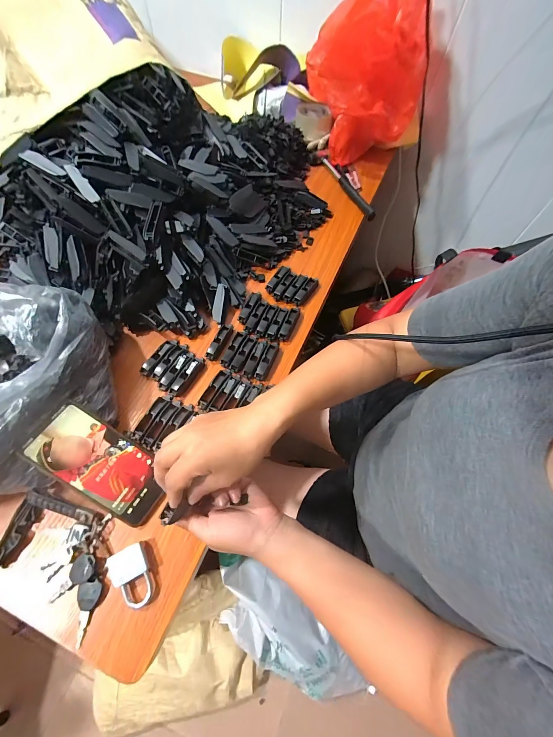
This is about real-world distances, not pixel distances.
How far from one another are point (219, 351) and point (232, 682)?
0.775 m

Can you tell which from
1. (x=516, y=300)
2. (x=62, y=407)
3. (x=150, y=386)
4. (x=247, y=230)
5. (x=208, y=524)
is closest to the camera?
(x=516, y=300)

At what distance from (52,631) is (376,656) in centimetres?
33.6

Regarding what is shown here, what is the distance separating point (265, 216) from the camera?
595 mm

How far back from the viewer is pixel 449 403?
0.262 metres

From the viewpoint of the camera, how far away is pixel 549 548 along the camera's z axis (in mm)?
178

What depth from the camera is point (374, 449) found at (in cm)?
43.2

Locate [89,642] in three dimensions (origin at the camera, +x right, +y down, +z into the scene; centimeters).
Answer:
(-19.9, 29.3, 32.4)

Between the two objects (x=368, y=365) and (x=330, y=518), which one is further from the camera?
(x=330, y=518)

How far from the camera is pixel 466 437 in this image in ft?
0.788

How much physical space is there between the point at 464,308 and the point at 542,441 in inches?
5.03

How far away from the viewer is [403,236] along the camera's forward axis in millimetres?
1042

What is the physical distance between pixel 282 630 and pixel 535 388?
717 mm

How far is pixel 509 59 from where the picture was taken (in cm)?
78.3

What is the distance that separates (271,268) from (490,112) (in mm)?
894

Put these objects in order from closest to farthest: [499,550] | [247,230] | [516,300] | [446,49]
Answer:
[499,550]
[516,300]
[247,230]
[446,49]

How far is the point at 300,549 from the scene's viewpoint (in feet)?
1.015

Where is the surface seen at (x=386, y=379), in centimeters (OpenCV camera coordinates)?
(13.3, 1.4, 36.7)

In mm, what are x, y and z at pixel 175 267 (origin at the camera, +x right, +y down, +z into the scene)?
(-160, -160, 482)

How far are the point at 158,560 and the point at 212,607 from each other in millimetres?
472

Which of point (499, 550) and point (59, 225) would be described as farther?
point (59, 225)

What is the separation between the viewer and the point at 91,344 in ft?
1.326

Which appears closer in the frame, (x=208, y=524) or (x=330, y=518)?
(x=208, y=524)
